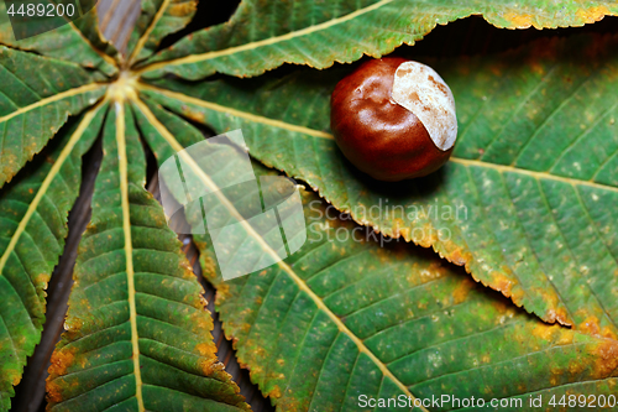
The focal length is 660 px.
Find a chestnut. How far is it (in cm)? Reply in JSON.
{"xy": [394, 119], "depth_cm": 15.3}
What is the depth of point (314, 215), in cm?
16.7
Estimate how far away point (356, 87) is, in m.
0.16
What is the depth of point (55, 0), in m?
0.16
